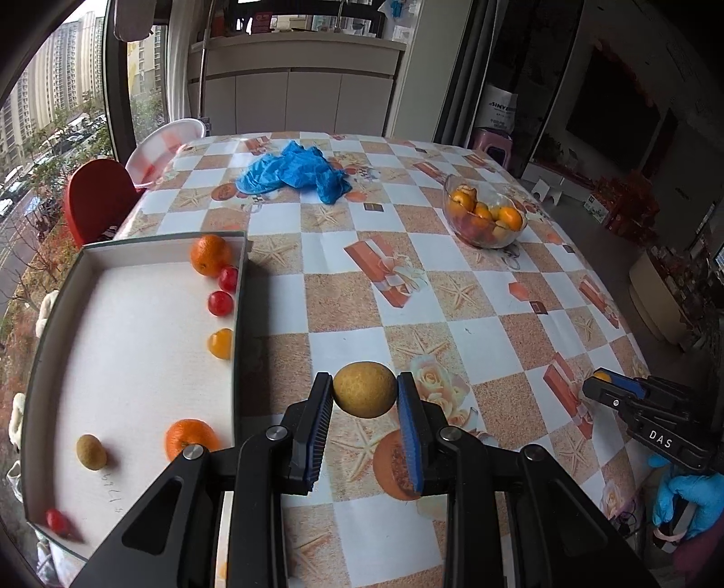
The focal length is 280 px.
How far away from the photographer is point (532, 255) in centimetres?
35.8

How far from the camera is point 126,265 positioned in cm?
22.0

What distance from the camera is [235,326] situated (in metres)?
0.175

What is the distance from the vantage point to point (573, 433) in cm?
19.3

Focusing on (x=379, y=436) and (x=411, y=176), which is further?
(x=411, y=176)

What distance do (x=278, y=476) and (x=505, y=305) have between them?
0.931 feet

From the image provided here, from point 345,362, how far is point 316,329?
0.038 meters

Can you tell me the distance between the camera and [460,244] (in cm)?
33.6

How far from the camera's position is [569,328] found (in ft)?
0.914

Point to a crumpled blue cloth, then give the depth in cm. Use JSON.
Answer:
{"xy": [294, 170], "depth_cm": 33.8}

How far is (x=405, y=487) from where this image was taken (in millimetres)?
159

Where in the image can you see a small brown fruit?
[91, 451]

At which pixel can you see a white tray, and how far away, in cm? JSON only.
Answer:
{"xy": [136, 353], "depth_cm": 17.2}

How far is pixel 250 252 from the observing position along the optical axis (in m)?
0.269

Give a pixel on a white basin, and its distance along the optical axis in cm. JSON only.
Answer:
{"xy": [163, 145], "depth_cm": 83.4}

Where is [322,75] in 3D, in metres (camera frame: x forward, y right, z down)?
(1.066, -0.223, -1.216)

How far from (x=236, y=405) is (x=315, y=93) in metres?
1.574

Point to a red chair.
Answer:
(97, 199)

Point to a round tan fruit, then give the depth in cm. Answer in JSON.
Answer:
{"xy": [362, 396], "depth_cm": 10.6}

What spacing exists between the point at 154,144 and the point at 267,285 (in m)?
1.209

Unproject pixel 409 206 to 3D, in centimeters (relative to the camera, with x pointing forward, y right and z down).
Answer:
(36.9, 6.2, -14.4)

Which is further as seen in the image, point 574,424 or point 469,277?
point 469,277

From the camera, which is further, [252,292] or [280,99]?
[280,99]
